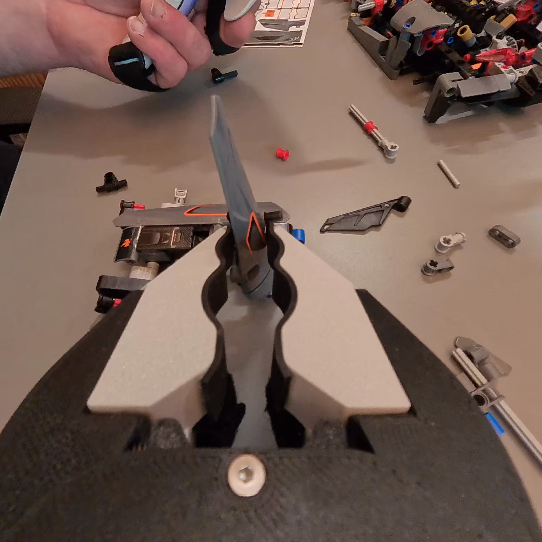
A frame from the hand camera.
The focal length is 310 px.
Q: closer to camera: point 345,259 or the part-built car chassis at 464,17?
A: Point 345,259.
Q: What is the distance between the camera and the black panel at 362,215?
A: 207mm.
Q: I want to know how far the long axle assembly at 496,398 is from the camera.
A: 149mm.
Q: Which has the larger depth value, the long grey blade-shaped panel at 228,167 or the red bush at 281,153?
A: The red bush.
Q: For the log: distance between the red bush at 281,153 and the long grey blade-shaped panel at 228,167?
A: 139mm.
